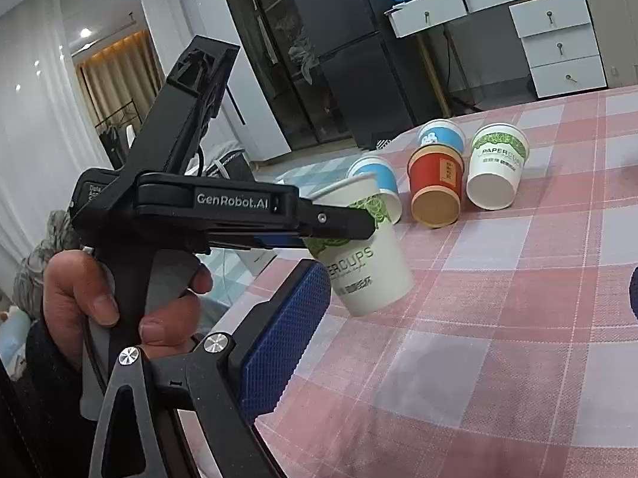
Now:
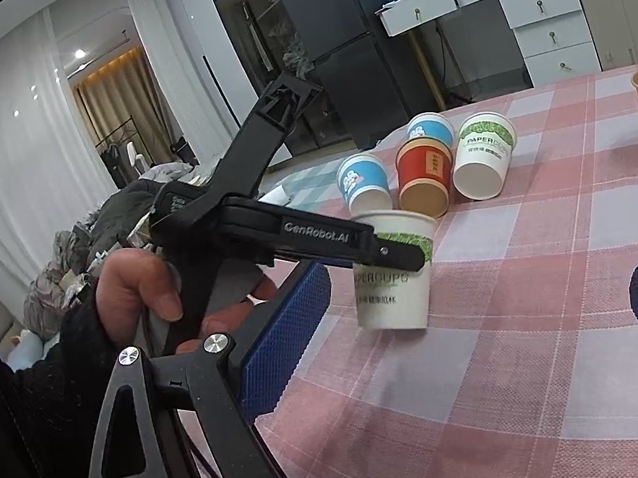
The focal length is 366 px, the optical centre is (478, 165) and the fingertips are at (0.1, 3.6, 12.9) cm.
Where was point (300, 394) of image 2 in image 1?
[303, 395]
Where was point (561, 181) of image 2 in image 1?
[572, 196]
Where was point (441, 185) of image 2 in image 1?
[454, 193]
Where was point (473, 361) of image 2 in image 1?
[484, 369]
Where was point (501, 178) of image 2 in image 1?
[514, 190]
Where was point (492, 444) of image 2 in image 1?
[504, 450]
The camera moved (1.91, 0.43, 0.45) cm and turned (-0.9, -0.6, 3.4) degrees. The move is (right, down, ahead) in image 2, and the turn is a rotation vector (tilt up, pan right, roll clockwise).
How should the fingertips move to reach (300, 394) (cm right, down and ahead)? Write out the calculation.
Same point in image 1: (303, 395)
Lens distortion: too large to triangulate
Estimated depth ≈ 23.9 cm
Right of the camera ≈ -15.2 cm
Down from the camera ≈ 19.6 cm
From the fingertips = (right, down, depth) - fingertips = (-15.2, 19.6, 23.9) - (0.1, 3.6, 12.9) = (-15.3, 16.0, 11.0) cm
Between the fingers? no
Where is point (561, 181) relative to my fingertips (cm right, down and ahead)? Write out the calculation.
Same point in image 1: (572, 196)
Lens distortion: too large to triangulate
Estimated depth ≈ 37.4 cm
Right of the camera = (x - centre x) × depth / focal length = (561 - 478) × 37.4 / 366 = 8.5 cm
Down from the camera = (y - centre y) × depth / focal length = (181 - 165) × 37.4 / 366 = 1.6 cm
From the fingertips = (right, down, depth) - fingertips = (8.5, 1.6, 37.4) - (0.1, 3.6, 12.9) = (8.4, -2.0, 24.5) cm
Between the fingers? no
